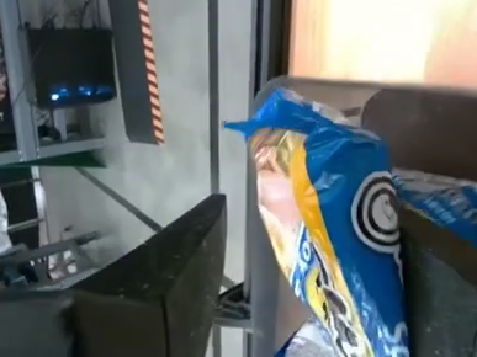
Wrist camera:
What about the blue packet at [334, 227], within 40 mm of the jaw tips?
yes
